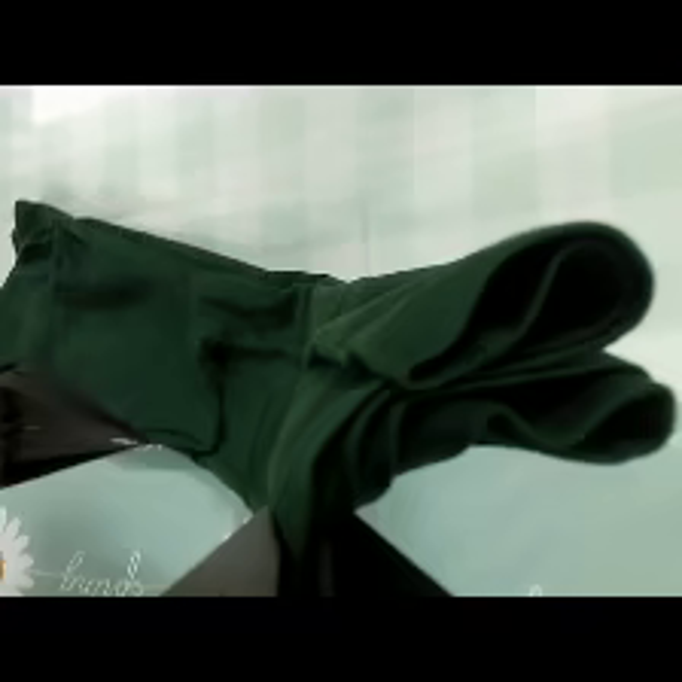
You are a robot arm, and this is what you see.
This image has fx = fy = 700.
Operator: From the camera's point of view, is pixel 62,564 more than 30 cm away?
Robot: Yes
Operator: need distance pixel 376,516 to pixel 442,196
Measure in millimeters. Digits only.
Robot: 211
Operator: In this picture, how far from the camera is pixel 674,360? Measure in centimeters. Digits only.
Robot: 37.7
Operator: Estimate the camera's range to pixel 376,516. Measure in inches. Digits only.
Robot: 18.1
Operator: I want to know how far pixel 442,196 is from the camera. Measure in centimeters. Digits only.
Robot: 44.3
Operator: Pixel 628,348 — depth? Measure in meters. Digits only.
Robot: 0.388
